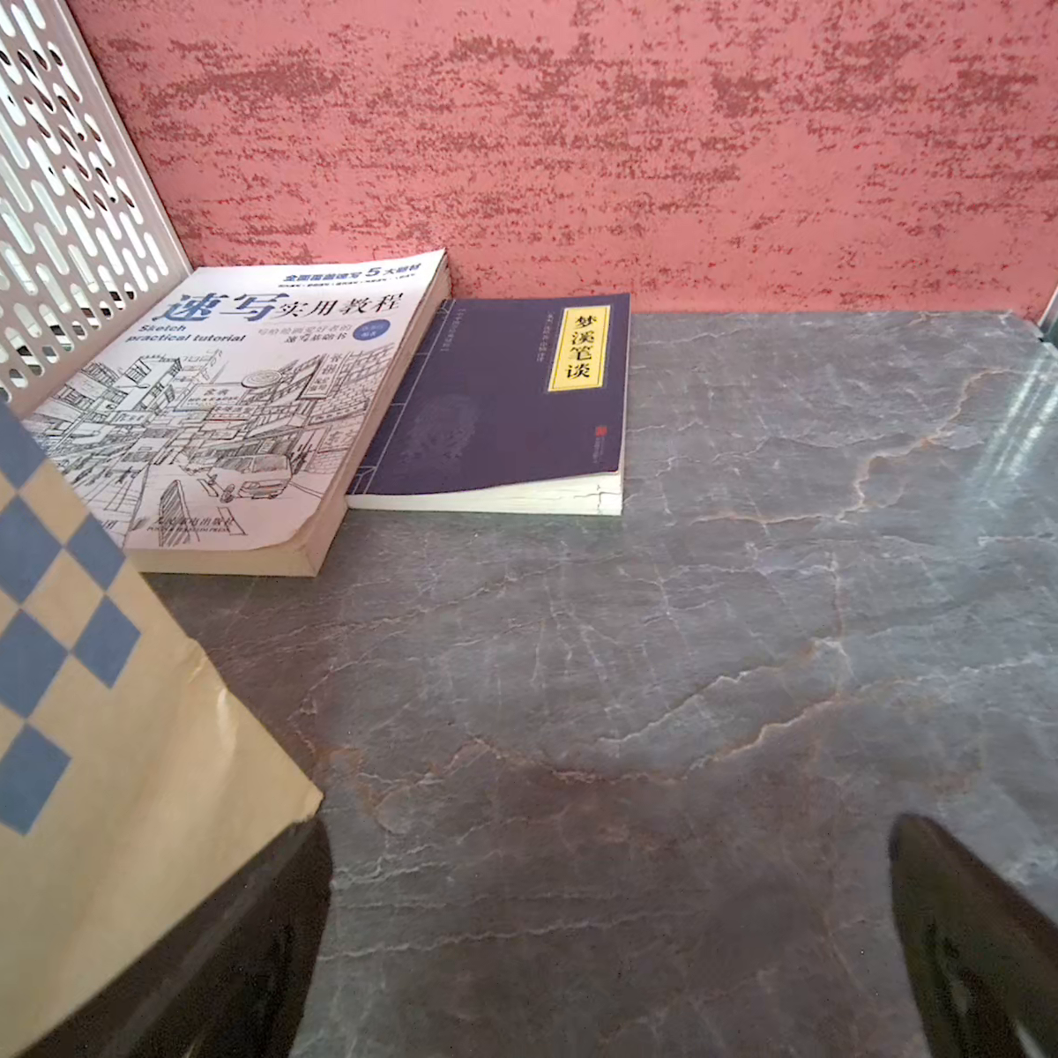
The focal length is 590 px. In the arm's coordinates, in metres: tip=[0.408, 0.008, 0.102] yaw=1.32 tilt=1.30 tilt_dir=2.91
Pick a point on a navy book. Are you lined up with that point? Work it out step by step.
Navy book: pixel (501, 428)
Going straight down, the gripper lands at: (617, 998)
Offset right in the image ~ -0.057 m
Offset up in the image ~ 0.217 m
Image right, in the arm's axes = (cos(yaw), sin(yaw)) = (cos(1.32), sin(1.32)) = (0.248, 0.969)
Image up, in the arm's axes = (-sin(yaw), cos(yaw)) = (-0.969, 0.248)
Move = offset right * image right + offset up * image up = -0.057 * (0.248, 0.969) + 0.217 * (-0.969, 0.248) = (-0.224, -0.001) m
Target = tip + move = (0.408, 0.008) + (-0.224, -0.001) = (0.184, 0.007) m
Length of the move = sqrt((-0.224)**2 + (-0.001)**2) = 0.224 m
Lined up (within 0.02 m)? 0.224 >= 0.02, so no
